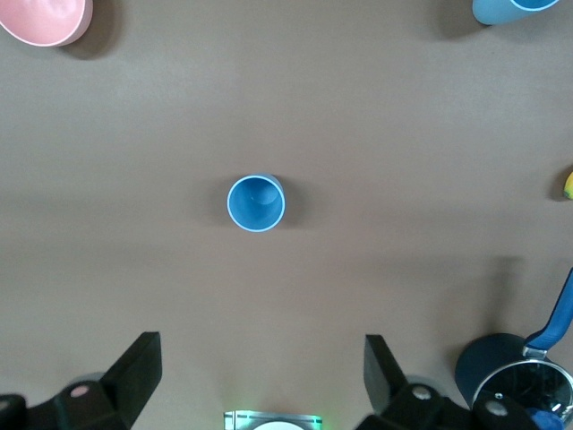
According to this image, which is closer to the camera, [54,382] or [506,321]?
[506,321]

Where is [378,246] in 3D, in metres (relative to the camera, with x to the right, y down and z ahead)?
(0.153, 0.052, 0.591)

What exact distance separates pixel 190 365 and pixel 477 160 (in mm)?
631

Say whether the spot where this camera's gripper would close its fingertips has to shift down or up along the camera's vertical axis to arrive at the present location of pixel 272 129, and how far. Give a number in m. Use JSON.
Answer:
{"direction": "up", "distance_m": 0.197}

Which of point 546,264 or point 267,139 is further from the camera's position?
point 546,264

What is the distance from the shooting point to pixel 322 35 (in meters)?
0.508

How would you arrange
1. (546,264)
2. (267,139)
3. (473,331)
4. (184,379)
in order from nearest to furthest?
(267,139), (546,264), (473,331), (184,379)

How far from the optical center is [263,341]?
64.9cm

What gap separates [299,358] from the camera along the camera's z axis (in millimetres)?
656

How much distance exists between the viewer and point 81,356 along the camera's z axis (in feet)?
2.209

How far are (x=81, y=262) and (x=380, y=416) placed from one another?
0.663m

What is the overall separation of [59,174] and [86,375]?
40.4 centimetres

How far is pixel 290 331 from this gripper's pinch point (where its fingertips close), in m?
0.502

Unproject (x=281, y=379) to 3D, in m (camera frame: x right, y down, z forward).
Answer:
(-0.014, 0.317, 0.670)

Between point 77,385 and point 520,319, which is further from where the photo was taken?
point 520,319

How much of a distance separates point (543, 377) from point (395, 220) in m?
0.378

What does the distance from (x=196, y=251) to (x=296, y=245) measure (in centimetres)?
17.6

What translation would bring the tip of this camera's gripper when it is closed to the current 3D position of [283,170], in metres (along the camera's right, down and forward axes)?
(0.002, -0.134, 0.400)

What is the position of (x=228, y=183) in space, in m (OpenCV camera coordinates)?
(-0.099, -0.055, 0.572)

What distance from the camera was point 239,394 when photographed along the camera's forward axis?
683 millimetres

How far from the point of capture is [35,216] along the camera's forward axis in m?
0.600

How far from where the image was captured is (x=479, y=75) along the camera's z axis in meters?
0.515

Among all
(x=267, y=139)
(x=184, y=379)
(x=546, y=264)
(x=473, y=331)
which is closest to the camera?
(x=267, y=139)

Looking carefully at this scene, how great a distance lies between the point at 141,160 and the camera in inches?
22.34

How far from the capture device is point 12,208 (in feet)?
1.960

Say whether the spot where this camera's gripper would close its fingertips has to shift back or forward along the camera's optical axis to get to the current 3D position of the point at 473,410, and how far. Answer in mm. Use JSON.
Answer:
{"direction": "back", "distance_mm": 66}

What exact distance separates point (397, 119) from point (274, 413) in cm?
60.2
